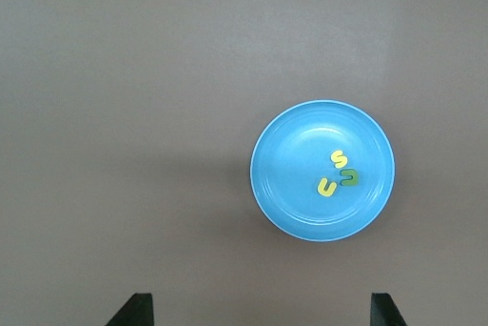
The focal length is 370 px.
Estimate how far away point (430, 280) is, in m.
0.557
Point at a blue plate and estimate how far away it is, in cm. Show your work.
Pixel: (322, 167)
Edges: (250, 170), (394, 170)
Apparent span = 394 - 250 = 144 px
True span ≈ 19.7 cm
Distance = focal length * true span / apparent span = 370 * 19.7 / 144 = 50.6 cm
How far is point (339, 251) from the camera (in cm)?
54.8
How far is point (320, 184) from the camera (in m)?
0.523
